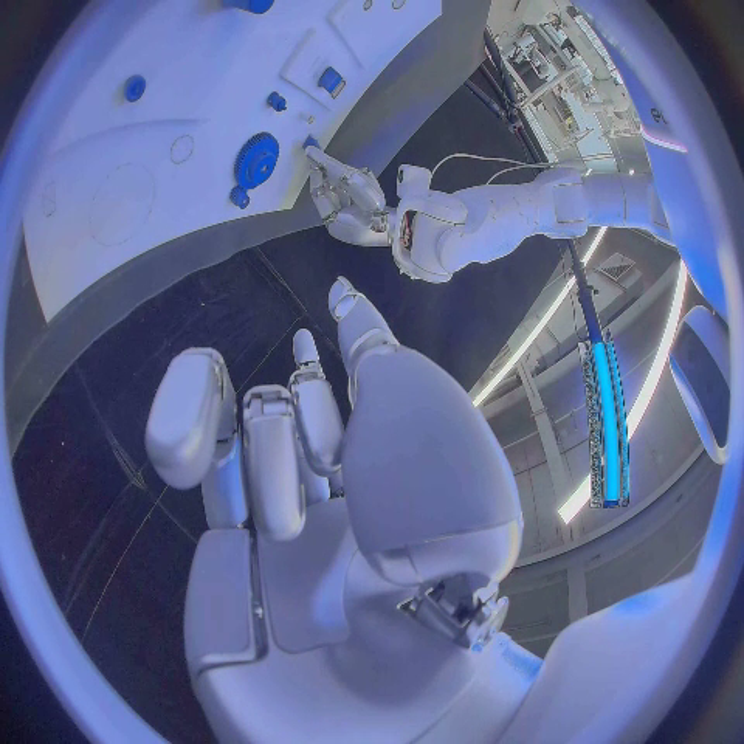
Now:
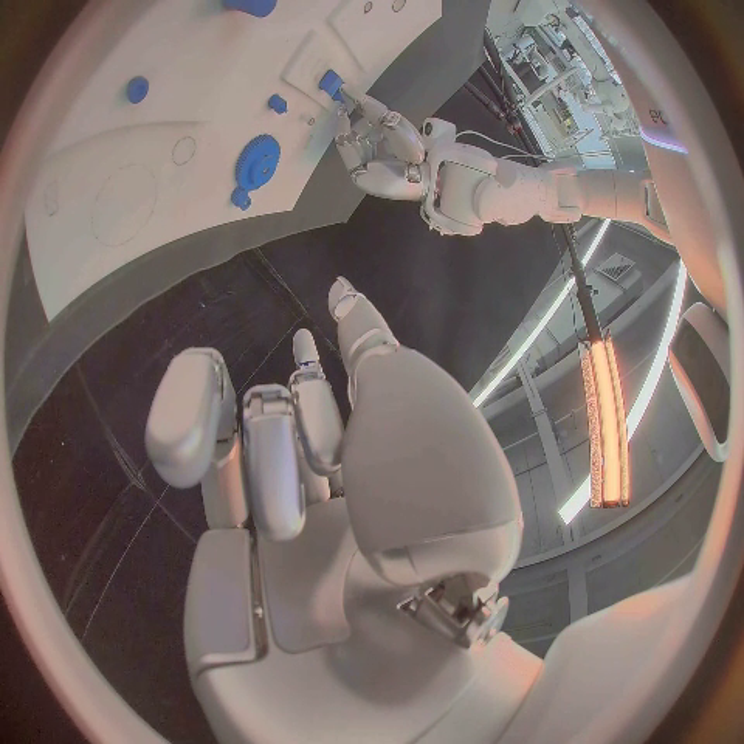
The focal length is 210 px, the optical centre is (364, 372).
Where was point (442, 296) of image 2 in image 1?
[442, 295]
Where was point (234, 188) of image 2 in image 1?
[233, 186]
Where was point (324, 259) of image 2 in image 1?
[324, 258]
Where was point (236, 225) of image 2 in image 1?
[235, 224]
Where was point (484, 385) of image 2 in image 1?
[484, 384]
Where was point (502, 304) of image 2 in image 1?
[502, 303]
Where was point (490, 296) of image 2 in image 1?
[490, 295]
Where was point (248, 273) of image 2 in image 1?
[248, 272]
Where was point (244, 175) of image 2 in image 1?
[242, 174]
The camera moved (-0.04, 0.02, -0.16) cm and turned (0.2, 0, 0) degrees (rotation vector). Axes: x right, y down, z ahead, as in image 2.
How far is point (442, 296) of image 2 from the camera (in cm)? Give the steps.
Match in image 1: (442, 295)
Lens distortion: too large to triangulate
Estimated depth ~ 109.8 cm
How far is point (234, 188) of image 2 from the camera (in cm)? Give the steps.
Match in image 1: (233, 186)
Lens distortion: too large to triangulate
Estimated depth ~ 19.7 cm
